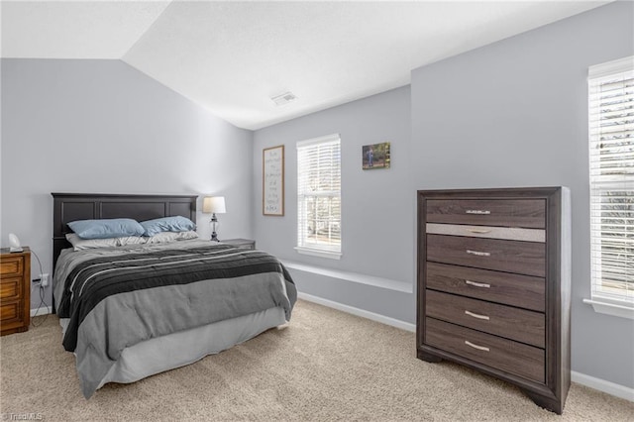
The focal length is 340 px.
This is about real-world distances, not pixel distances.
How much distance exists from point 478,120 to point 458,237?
1.03 metres

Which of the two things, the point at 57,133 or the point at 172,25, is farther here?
the point at 57,133

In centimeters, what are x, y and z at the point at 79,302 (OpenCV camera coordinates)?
(-151, 58, 219)

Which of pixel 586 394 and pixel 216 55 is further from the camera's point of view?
pixel 216 55

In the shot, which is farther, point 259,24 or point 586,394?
point 259,24

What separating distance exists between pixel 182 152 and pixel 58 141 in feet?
4.47

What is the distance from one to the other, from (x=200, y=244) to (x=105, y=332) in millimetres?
1684

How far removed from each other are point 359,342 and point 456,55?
2.52 m

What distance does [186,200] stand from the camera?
4.68 metres

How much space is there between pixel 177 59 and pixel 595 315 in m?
4.28

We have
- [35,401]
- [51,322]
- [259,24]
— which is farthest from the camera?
[51,322]

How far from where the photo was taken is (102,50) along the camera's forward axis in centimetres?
368

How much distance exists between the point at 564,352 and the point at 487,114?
171 cm

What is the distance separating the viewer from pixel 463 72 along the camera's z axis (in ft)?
9.23

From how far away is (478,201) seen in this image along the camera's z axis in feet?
7.34

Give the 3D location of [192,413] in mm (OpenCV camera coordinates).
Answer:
(-690, 1124, 1906)

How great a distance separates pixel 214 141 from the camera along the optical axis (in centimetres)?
501

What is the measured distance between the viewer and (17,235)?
11.4 feet

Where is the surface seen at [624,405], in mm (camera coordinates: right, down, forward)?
(1797, 1137, 2008)

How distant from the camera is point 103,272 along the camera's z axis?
2.36 metres

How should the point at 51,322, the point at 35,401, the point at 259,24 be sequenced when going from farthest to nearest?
the point at 51,322 → the point at 259,24 → the point at 35,401

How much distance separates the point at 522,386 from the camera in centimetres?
204

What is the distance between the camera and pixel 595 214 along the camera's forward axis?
7.23 ft
